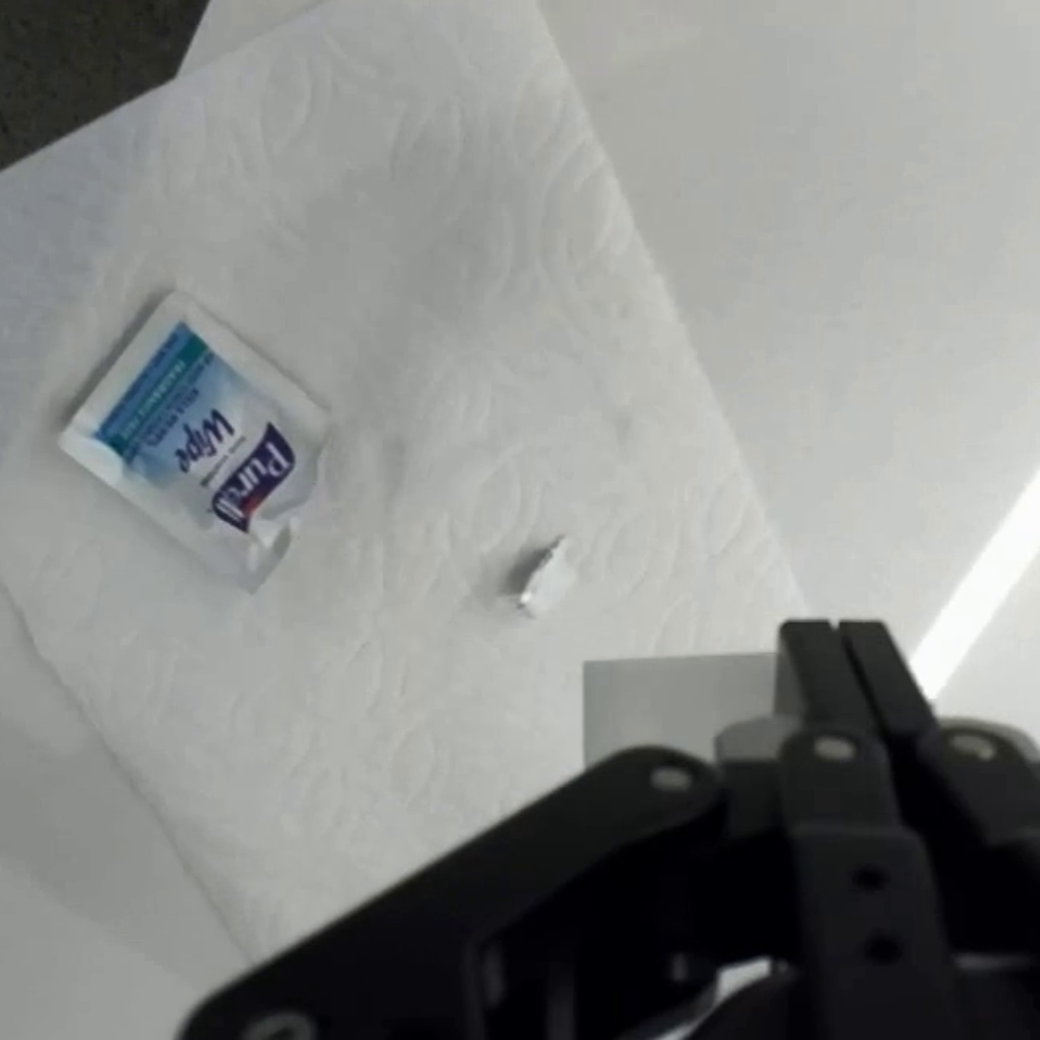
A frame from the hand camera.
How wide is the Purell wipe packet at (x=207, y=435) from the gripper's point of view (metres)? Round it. 0.06 metres.
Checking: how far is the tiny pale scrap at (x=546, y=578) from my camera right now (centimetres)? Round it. 30 centimetres.
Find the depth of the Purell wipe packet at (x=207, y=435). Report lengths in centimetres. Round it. 28 centimetres.
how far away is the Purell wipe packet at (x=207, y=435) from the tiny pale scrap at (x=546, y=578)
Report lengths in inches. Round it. 4 inches.
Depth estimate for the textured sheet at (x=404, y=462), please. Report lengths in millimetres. 288 millimetres.
